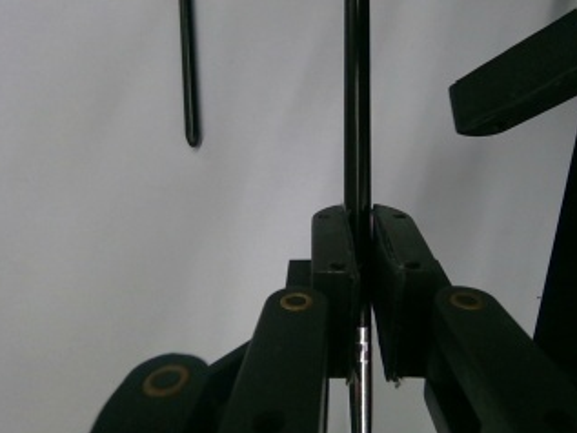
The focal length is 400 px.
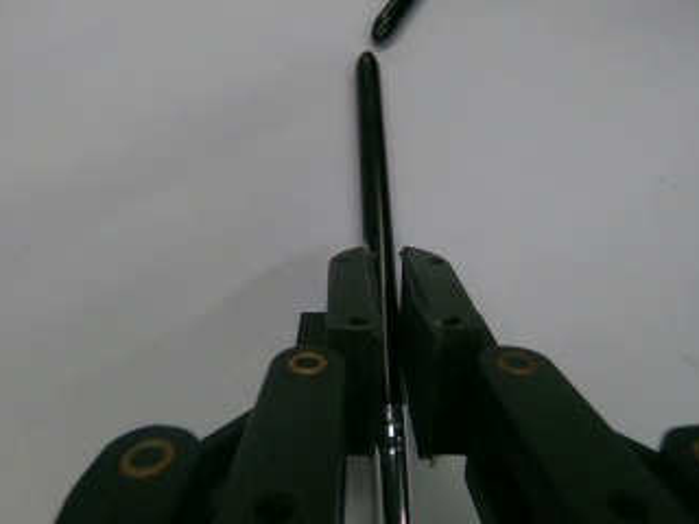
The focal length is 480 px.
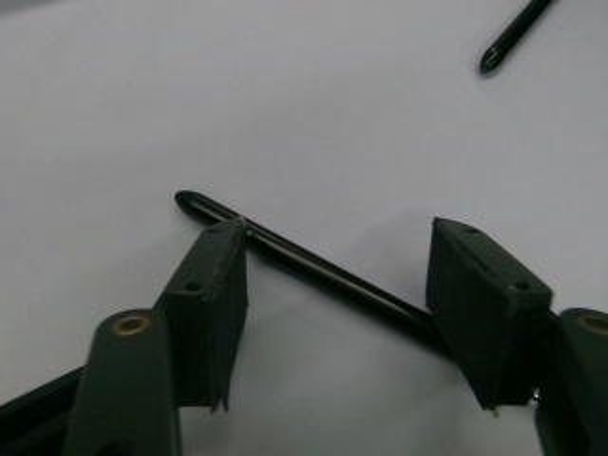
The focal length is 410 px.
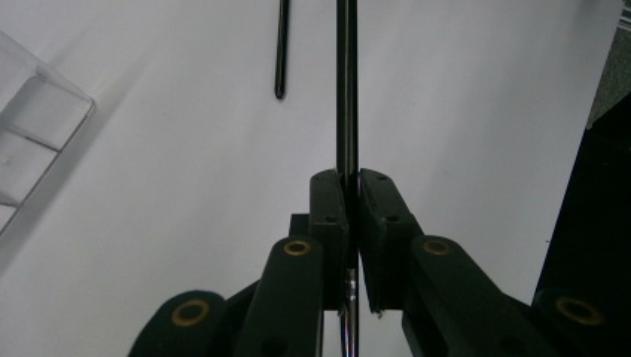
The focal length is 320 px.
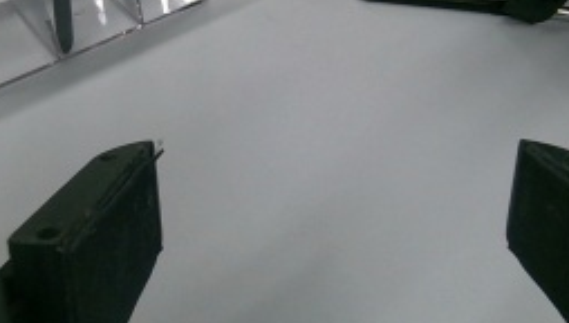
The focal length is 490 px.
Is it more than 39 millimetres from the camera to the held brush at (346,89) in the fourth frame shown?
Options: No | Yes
Yes
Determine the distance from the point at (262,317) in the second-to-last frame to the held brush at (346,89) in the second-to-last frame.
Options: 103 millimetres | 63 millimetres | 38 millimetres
63 millimetres
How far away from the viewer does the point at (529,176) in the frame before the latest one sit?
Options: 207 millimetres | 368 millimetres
207 millimetres
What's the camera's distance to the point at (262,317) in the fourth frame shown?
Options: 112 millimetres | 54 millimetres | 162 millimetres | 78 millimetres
54 millimetres
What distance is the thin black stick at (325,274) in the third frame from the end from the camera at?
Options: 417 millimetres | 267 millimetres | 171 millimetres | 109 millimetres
109 millimetres
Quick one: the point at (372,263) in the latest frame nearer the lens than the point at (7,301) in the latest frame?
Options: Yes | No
No
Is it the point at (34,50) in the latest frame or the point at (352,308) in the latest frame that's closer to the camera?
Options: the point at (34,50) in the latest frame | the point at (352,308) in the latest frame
the point at (352,308) in the latest frame
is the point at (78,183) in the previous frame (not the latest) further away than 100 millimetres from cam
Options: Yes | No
Yes
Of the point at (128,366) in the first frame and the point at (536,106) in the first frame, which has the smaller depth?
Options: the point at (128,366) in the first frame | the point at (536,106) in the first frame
the point at (536,106) in the first frame
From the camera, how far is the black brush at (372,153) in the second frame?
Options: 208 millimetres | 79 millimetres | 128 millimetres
128 millimetres
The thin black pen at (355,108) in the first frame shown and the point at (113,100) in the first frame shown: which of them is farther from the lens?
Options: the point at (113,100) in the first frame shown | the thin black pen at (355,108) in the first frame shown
the point at (113,100) in the first frame shown
